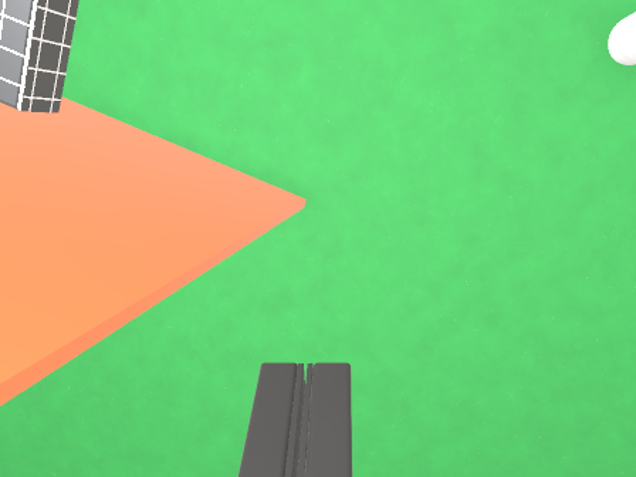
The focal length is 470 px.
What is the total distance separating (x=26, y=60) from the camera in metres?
0.243

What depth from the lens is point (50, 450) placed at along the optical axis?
4.736 ft

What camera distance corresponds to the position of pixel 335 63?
3.365 feet

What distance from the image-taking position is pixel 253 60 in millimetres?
1061

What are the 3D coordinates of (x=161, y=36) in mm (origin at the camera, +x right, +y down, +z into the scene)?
(-348, -451, 1094)

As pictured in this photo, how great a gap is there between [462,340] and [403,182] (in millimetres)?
403

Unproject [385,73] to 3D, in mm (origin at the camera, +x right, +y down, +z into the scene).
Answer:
(146, -350, 1008)

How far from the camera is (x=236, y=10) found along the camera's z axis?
1.047m

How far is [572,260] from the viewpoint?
3.302 feet

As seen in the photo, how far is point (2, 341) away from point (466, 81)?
922mm

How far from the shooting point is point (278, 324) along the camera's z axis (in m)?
1.190

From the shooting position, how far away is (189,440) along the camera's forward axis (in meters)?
1.329

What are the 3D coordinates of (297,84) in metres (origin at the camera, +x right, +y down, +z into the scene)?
(-0.042, -0.337, 1.052)

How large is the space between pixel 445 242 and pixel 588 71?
0.443 m

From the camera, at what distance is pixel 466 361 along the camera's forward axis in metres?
1.107
